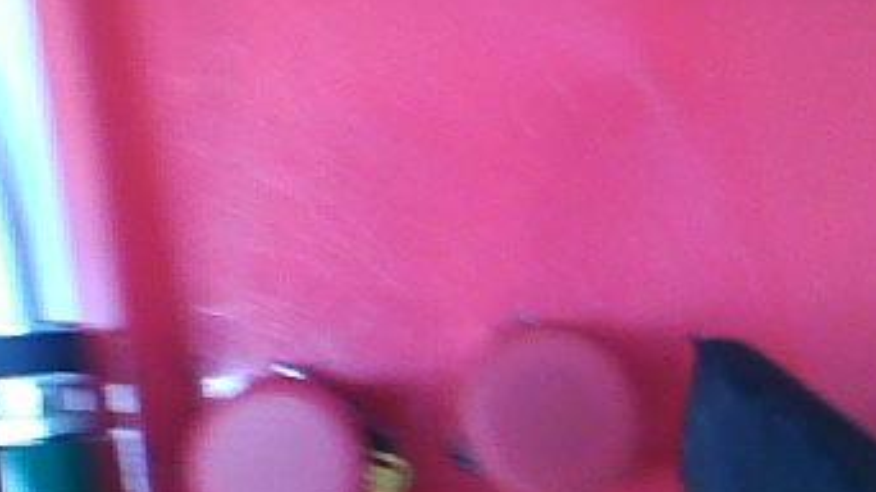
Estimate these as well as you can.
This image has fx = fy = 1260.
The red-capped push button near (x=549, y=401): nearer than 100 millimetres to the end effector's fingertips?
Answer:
No
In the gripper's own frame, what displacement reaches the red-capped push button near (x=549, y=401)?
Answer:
Right 42 millimetres / down 77 millimetres / forward 126 millimetres
